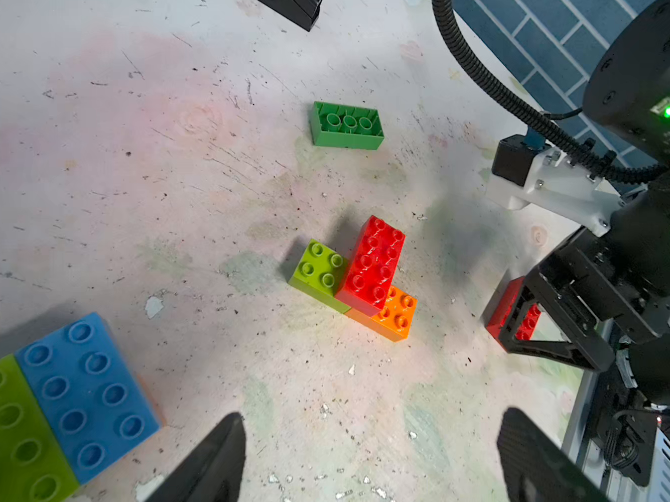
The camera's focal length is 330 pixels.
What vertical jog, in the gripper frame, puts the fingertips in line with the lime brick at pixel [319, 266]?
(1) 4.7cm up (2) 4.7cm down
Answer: (2)
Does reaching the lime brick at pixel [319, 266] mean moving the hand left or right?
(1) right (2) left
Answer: (2)
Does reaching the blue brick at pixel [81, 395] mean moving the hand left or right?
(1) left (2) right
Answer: (1)
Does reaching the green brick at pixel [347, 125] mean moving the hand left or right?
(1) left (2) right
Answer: (1)
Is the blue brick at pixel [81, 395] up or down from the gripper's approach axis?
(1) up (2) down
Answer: (2)
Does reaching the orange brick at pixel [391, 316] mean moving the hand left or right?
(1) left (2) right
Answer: (2)
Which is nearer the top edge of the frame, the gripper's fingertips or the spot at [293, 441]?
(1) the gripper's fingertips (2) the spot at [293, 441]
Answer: (1)
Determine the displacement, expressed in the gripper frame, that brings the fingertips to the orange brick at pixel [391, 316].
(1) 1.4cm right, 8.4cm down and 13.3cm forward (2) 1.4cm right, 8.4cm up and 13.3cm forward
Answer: (1)
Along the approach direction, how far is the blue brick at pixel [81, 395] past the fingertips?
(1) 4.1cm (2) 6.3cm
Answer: (1)
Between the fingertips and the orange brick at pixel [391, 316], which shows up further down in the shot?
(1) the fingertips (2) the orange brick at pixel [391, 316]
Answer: (1)
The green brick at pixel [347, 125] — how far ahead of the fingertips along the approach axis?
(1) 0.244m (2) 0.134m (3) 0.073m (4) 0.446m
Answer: (1)
